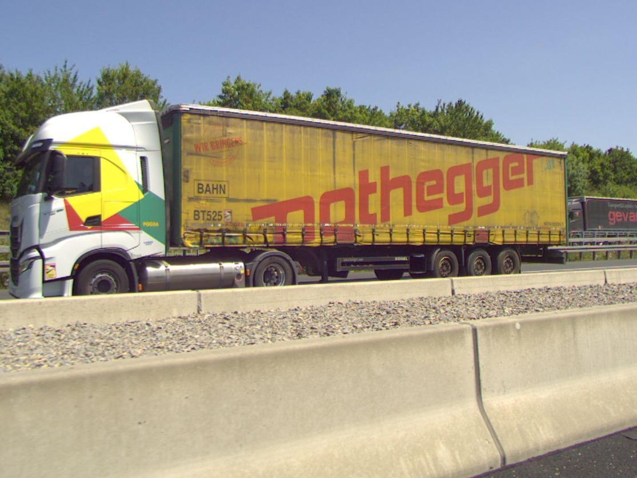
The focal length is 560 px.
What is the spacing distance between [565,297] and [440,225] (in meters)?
8.89

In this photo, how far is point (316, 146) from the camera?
43.1 feet

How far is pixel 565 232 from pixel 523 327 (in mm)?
16542

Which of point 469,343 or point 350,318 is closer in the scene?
point 469,343

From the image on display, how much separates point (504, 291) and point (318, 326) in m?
3.61

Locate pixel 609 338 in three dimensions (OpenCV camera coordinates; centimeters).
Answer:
(226, 74, 471)

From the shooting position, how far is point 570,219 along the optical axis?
19515mm

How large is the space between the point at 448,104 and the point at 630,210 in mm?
19692

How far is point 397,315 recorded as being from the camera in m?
5.34

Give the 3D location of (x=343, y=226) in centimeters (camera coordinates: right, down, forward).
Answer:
(56, -30, 1372)

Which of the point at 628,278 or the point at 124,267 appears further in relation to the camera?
the point at 124,267

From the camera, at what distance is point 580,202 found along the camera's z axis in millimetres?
19850

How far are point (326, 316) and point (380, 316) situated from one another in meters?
0.51

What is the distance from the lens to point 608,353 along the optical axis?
4699 mm

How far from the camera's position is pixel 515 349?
13.2 ft

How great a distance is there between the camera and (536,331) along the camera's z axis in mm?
4161

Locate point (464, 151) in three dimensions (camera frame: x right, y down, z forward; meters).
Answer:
(4.10, -2.38, 16.37)

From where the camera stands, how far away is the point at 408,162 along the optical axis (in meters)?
15.0

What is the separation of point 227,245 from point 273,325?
23.8ft

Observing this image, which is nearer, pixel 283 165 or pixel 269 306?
pixel 269 306

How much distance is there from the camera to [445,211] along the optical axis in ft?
52.0

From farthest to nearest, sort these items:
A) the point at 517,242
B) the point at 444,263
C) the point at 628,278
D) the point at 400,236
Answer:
the point at 517,242 → the point at 444,263 → the point at 400,236 → the point at 628,278

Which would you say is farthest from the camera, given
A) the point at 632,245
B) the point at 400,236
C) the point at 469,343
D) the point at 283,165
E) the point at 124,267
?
the point at 632,245
